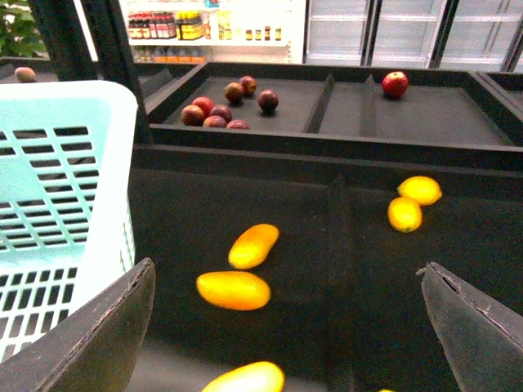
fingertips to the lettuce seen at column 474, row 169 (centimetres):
Not in the image
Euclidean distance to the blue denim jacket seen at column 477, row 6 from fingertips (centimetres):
No blue denim jacket in view
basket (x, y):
column 57, row 187
